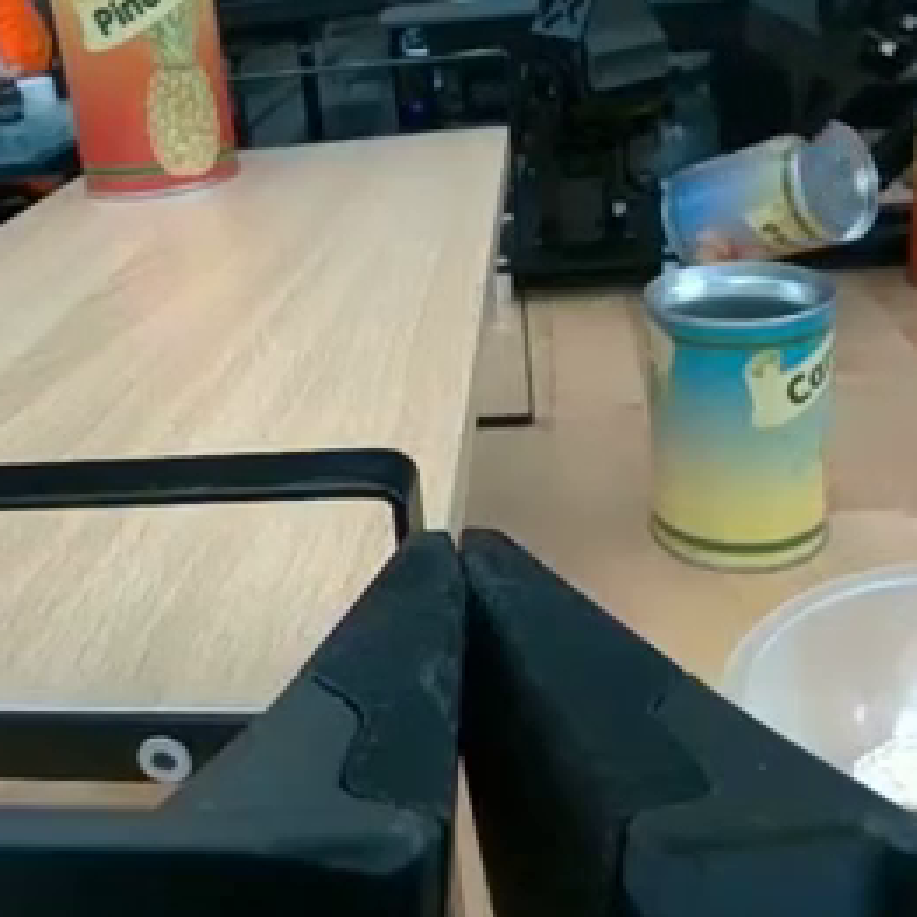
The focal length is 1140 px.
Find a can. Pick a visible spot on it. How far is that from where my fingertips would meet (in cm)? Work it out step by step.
Where the fingertips would meet: pixel (447, 572), depth ≈ 11.0 cm
Can: pixel (740, 330), depth ≈ 38.8 cm
Ahead = object depth - fingertip depth = 38.8 - 11.0 = 27.8 cm
Right of the fingertips ≈ 12.6 cm
Down from the fingertips ≈ -3.4 cm
Total distance = sqrt(ahead^2 + right^2 + down^2) = sqrt(27.8^2 + 12.6^2 + (-3.4)^2) = 30.7 cm
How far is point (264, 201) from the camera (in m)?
0.43
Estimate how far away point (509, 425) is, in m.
0.57
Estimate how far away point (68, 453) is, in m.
0.23
